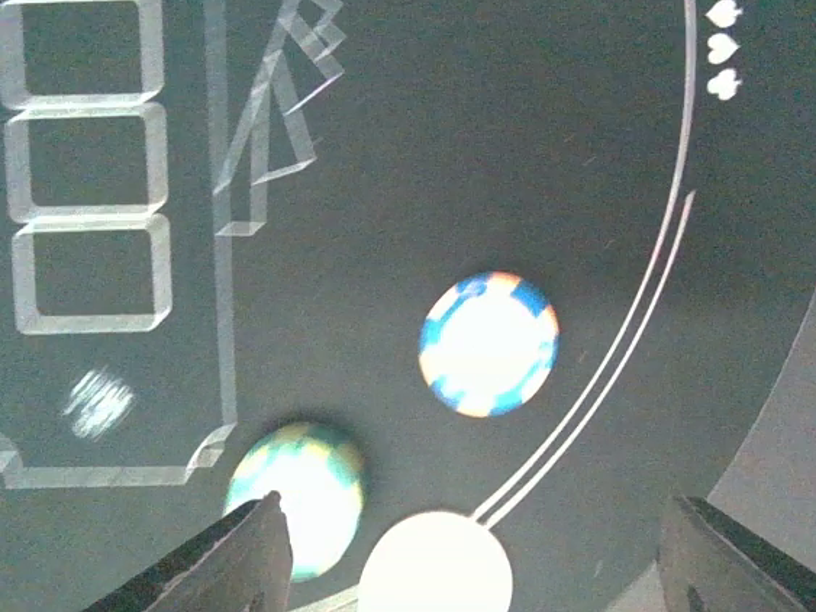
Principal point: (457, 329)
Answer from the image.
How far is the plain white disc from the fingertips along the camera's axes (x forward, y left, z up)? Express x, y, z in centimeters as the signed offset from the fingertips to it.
8.5, 1.0, -5.0

